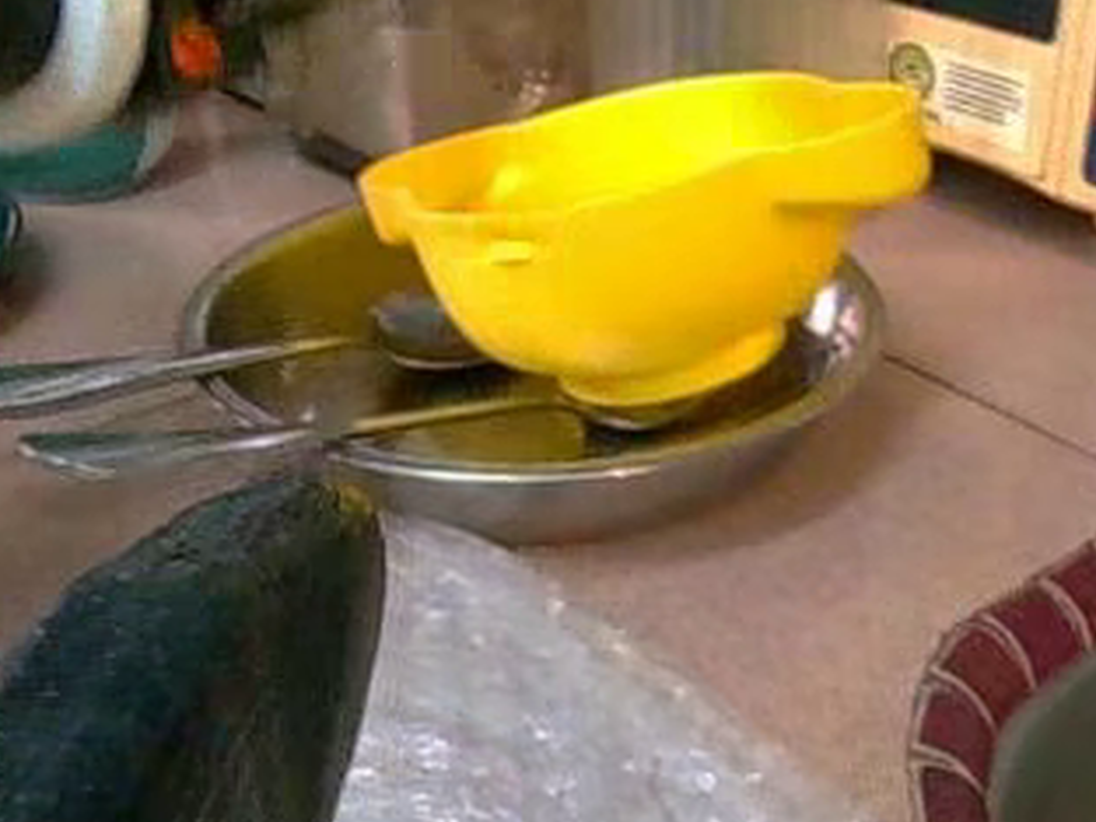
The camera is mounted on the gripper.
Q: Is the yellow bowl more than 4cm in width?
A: yes
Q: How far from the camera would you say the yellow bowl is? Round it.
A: 28cm
